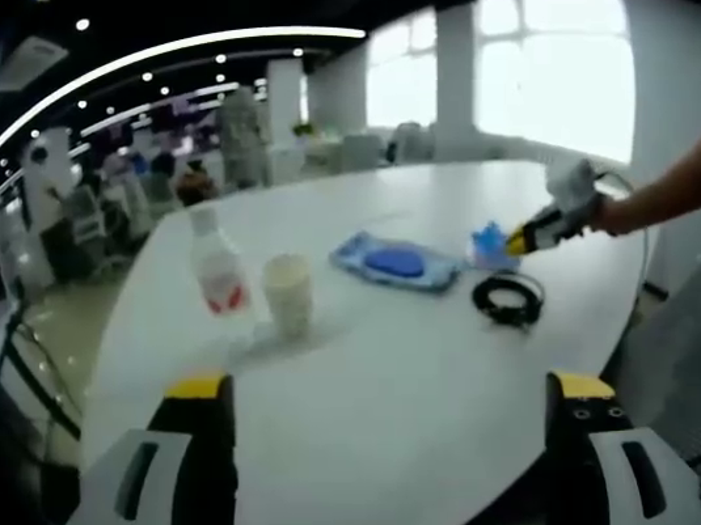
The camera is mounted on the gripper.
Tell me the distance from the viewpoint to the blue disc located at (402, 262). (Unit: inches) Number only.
18.2
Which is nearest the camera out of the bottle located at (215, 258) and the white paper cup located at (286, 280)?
bottle
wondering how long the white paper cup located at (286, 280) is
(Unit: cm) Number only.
10.4
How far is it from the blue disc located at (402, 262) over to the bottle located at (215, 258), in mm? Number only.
297
